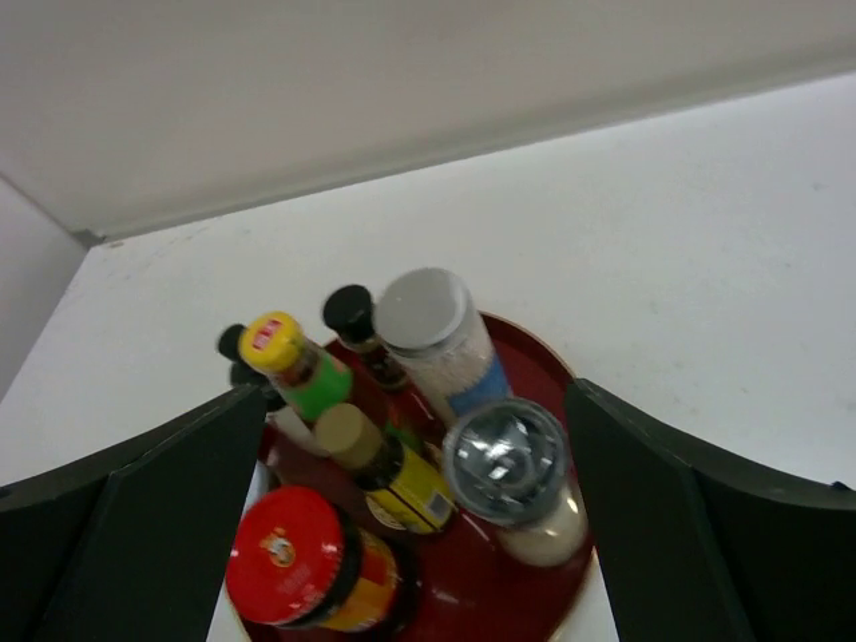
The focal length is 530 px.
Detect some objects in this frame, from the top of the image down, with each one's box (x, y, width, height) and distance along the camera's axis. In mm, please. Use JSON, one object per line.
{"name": "clear jar with grey lid", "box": [374, 268, 137, 159], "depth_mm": 300}
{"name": "black cap bottle", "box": [322, 285, 87, 107], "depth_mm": 385}
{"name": "yellow cap green bottle", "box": [239, 312, 114, 109], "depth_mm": 292}
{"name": "red round tray", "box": [245, 314, 348, 328], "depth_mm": 352}
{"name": "clear jar with grey lid", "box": [443, 399, 145, 168], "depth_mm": 256}
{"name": "red lid jar", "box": [226, 486, 175, 147], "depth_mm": 259}

